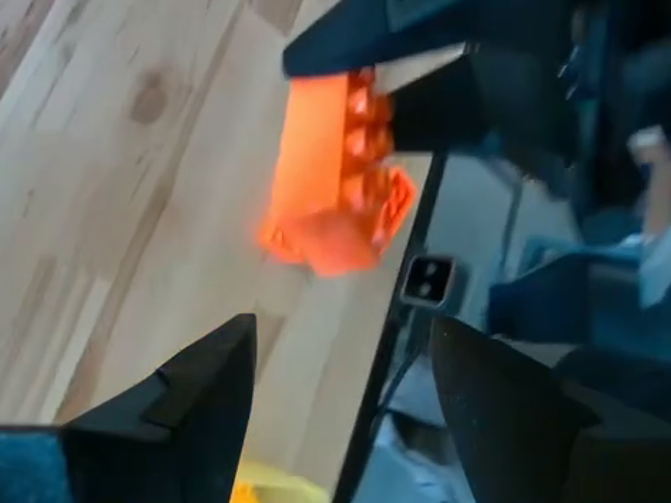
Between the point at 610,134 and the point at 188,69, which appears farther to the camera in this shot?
the point at 188,69

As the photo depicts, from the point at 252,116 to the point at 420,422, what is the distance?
0.318 meters

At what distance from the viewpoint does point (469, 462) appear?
8.7 cm

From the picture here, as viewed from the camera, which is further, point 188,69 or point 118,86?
point 188,69

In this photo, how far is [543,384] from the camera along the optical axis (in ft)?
0.240

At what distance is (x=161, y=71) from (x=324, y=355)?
237mm

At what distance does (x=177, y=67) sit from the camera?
29.0 centimetres

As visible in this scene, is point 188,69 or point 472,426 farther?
point 188,69

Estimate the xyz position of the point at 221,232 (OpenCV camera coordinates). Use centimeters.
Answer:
(-7.8, -1.3, 31.1)

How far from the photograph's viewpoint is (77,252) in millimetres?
253

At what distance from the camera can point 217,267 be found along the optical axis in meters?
0.310

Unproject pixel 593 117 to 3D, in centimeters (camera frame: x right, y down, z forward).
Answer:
(7.5, -3.9, 13.8)

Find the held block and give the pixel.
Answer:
(328, 184)

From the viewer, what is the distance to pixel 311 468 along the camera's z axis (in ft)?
1.195

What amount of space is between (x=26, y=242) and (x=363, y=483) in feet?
1.073

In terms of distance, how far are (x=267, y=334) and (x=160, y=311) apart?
0.271 ft

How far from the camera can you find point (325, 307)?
37.1 cm

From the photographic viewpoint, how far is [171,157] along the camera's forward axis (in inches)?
11.34
